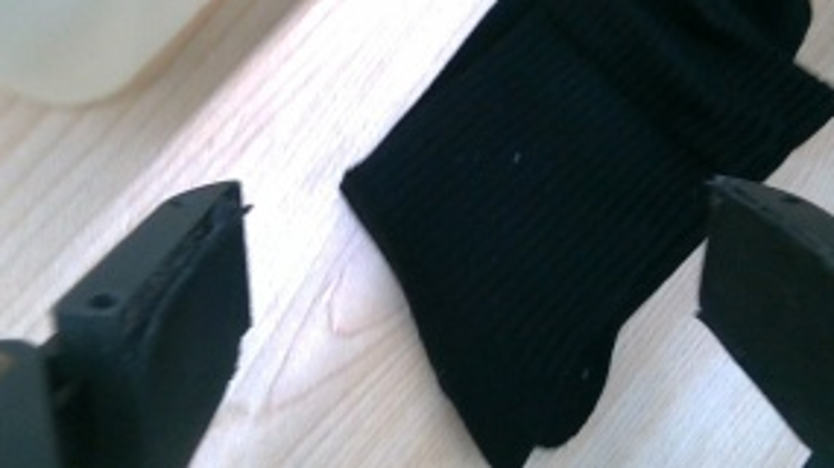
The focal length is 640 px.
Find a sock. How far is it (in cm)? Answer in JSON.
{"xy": [621, 86], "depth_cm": 18.7}
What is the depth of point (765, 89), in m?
0.180
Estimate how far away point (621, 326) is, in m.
0.184
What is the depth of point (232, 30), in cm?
20.0
